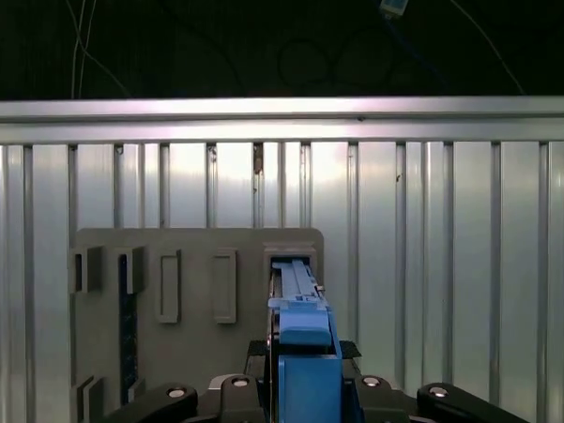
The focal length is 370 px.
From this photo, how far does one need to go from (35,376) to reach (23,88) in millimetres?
1179

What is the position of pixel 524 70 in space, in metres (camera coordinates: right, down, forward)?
(0.744, -0.433, 1.147)

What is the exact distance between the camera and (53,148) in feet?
1.03

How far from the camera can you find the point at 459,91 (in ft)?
3.77

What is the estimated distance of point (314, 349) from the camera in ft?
0.43

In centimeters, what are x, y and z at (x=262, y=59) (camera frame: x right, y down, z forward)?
(-6.1, -47.2, 115.4)

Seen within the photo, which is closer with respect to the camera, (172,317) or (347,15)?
(172,317)

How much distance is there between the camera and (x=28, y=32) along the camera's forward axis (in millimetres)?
1170

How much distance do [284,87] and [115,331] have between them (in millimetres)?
988

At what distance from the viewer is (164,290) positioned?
29.8cm

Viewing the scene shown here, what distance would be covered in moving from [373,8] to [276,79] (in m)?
0.37

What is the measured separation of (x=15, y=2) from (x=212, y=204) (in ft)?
4.42

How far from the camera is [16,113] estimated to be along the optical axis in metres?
0.31

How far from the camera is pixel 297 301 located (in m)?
0.15

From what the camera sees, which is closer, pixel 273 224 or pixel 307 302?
pixel 307 302

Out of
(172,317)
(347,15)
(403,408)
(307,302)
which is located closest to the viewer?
(403,408)

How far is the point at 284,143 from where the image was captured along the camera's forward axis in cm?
31.6

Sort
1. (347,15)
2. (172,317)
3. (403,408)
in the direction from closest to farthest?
1. (403,408)
2. (172,317)
3. (347,15)

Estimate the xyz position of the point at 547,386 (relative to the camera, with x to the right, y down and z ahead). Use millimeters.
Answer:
(224, 148, 312)

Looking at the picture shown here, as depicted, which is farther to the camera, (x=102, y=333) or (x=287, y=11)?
(x=287, y=11)

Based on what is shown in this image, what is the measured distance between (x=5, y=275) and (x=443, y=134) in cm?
39.4

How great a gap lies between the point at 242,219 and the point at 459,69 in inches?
43.60

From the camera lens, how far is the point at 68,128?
1.033 ft
